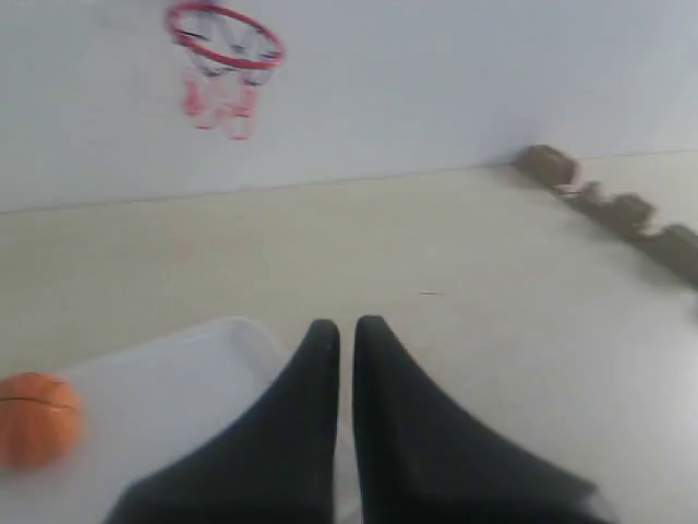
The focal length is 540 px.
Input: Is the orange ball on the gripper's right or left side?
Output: left
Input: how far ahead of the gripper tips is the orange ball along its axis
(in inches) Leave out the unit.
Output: 7.1
